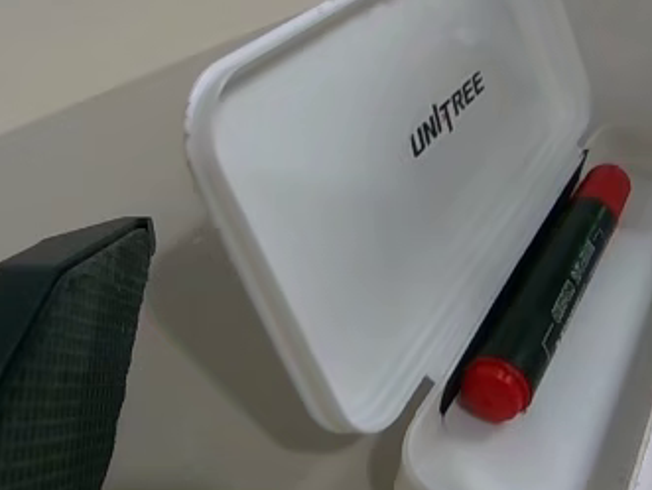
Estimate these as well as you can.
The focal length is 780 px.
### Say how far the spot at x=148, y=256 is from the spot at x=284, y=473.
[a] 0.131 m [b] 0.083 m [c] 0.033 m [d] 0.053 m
[b] 0.083 m

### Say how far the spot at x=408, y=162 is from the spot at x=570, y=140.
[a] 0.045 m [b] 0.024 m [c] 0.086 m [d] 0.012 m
[c] 0.086 m

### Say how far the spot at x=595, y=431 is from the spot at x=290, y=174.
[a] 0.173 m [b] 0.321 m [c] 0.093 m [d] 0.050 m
[c] 0.093 m

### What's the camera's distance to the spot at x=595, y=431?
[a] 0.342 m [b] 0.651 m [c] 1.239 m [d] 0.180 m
[d] 0.180 m

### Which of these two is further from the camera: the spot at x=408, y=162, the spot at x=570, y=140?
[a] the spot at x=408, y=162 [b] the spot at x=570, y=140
[b] the spot at x=570, y=140

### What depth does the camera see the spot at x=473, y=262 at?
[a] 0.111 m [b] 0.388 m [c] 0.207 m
[c] 0.207 m

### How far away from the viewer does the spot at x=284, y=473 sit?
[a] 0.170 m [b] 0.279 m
[a] 0.170 m

